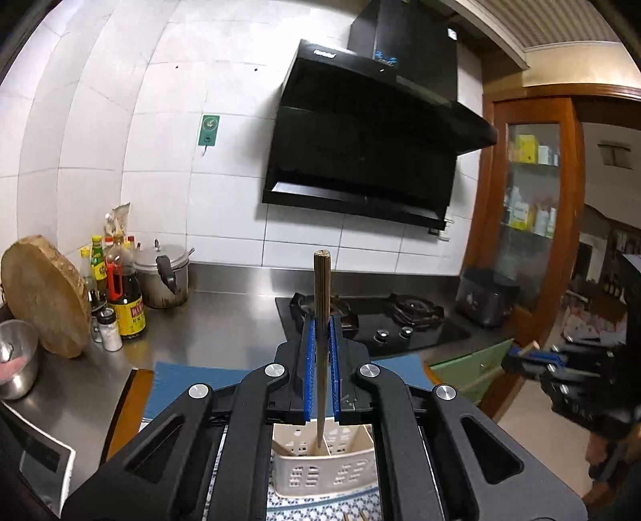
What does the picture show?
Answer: A gripper holds a bundle of chopsticks above a white slotted basket on a kitchen counter, with a stove, a range hood, bottles and a pot behind it.
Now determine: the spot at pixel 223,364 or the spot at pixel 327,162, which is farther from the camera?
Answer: The spot at pixel 327,162 sits farther back.
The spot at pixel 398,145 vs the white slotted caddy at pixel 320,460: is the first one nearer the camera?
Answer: Nope
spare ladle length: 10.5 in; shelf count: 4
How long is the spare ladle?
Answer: The spare ladle is 10.5 in long.
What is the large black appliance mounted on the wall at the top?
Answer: It is a range hood.
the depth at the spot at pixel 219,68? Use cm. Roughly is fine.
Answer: The depth is 72 centimetres.
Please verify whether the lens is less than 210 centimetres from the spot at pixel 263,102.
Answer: Yep
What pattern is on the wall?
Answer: White rectangular tiles
